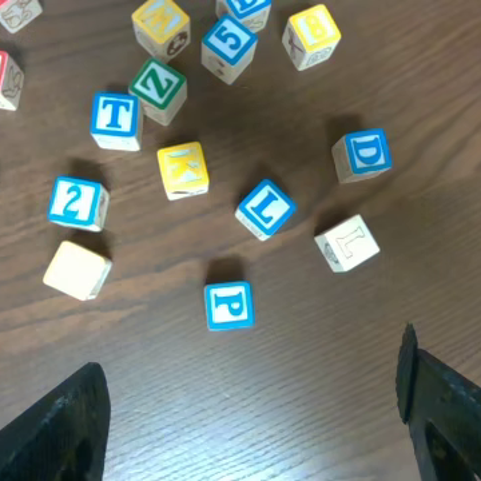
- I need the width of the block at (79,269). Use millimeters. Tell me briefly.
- The width of the block at (79,269) is 35 mm.
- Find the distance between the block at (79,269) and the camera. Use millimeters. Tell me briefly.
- The block at (79,269) appears at a camera distance of 280 mm.
